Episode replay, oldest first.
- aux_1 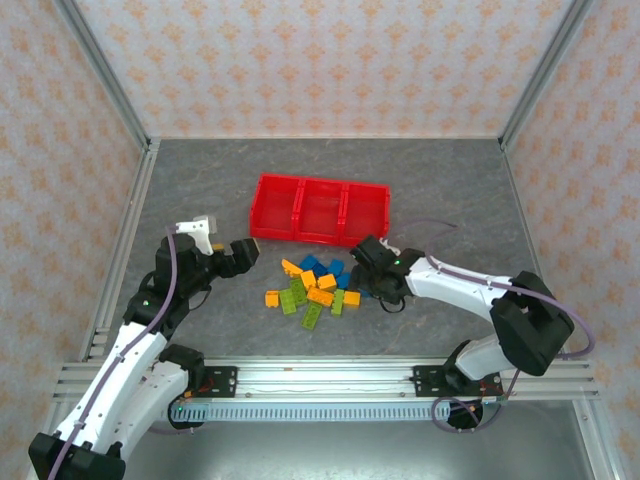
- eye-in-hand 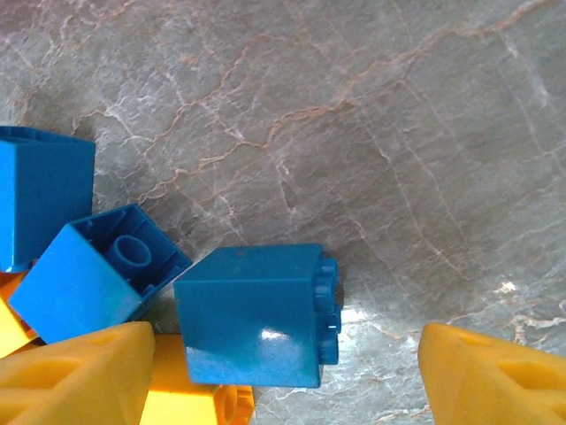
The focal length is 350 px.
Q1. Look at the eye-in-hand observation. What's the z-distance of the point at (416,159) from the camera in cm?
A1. Approx. 10.5 cm

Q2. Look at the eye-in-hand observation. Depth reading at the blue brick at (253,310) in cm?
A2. Approx. 9.2 cm

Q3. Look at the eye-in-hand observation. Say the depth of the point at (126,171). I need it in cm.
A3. Approx. 12.6 cm

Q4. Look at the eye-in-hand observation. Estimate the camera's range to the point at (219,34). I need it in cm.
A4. Approx. 11.0 cm

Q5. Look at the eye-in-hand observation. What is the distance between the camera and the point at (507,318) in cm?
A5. Approx. 10.8 cm

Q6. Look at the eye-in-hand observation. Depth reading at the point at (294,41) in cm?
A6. Approx. 10.6 cm

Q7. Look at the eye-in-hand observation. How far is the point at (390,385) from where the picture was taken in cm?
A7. Approx. 12.1 cm

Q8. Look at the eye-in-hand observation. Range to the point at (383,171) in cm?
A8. Approx. 10.8 cm

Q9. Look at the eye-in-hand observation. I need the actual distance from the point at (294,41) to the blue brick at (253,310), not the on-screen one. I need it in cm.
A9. Approx. 8.1 cm

